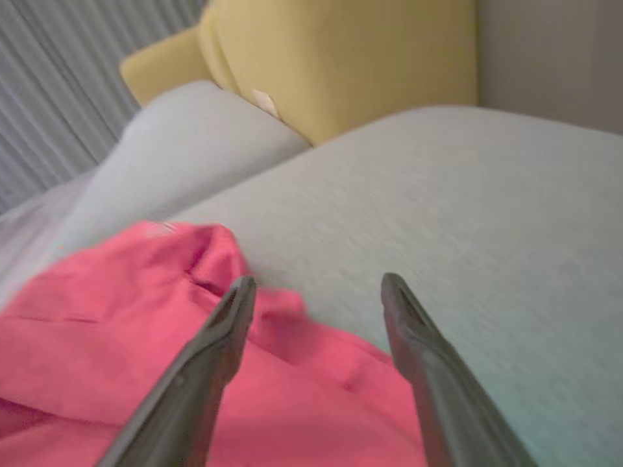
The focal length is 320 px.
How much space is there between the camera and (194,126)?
89.9cm

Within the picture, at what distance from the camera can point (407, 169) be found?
0.289 metres

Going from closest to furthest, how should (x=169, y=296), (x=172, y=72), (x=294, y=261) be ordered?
(x=169, y=296) → (x=294, y=261) → (x=172, y=72)

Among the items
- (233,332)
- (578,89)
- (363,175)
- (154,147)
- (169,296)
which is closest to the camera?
(233,332)

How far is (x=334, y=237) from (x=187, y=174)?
0.461m

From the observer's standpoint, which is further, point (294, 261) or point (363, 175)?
point (363, 175)

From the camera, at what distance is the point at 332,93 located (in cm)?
54.4

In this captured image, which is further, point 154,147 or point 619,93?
point 154,147

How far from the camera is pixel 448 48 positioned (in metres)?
0.549

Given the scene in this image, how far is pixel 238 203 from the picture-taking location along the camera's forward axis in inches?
13.69

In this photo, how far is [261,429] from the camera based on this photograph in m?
0.123

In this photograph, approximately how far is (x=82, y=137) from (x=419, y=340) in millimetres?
3970

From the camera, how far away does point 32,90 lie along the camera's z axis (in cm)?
290.6

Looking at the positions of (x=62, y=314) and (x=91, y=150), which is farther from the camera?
(x=91, y=150)

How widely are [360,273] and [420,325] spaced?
118 mm

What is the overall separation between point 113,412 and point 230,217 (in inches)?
8.07

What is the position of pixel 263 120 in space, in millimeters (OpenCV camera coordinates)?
(-110, -261, 764)

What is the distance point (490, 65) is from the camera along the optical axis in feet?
1.886

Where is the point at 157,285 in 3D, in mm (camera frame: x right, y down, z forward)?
(-97, 33, 200)

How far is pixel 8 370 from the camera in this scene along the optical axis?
161 millimetres

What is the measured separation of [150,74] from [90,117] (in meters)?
1.148

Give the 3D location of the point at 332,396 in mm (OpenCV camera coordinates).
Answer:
(9, 68, 128)

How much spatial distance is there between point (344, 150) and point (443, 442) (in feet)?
1.156
